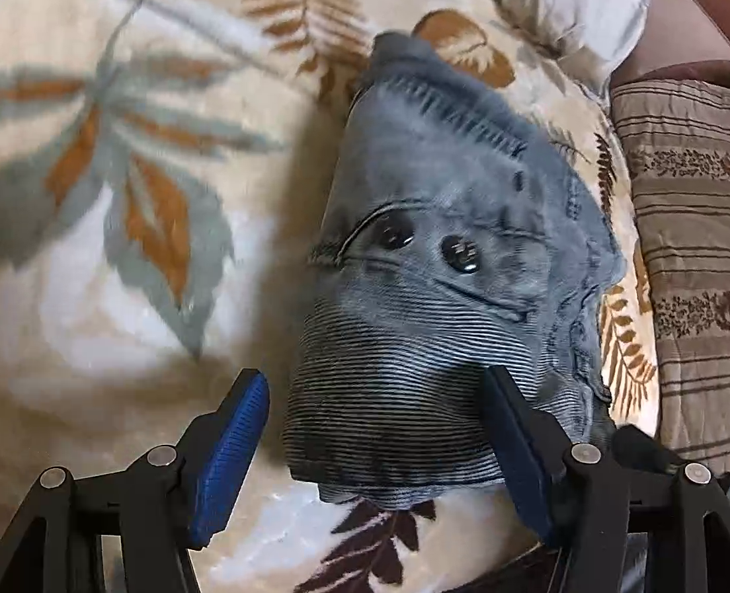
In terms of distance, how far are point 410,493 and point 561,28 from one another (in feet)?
1.794

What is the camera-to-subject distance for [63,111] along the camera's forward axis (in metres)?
0.119

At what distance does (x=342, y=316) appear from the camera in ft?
0.404

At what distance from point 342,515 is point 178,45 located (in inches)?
8.99

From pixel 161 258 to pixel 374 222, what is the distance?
78 mm

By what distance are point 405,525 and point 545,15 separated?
54.7cm

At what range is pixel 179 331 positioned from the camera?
13.4cm

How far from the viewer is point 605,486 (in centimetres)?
6.2

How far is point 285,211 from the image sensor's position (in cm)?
17.2

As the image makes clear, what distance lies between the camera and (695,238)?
46.0 cm

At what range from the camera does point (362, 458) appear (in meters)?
0.107

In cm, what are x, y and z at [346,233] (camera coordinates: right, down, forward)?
(-0.6, -2.0, 13.2)

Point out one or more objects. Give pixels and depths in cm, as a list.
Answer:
- striped cushion (719, 241): 43.8 cm
- folded grey-blue denim pants (434, 281): 12.4 cm

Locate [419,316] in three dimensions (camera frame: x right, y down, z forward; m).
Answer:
(0.016, 0.006, 0.120)

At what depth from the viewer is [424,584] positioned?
0.168m

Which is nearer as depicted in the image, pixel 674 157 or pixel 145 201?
pixel 145 201

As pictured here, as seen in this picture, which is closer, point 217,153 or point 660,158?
point 217,153

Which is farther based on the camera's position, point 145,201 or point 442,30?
point 442,30
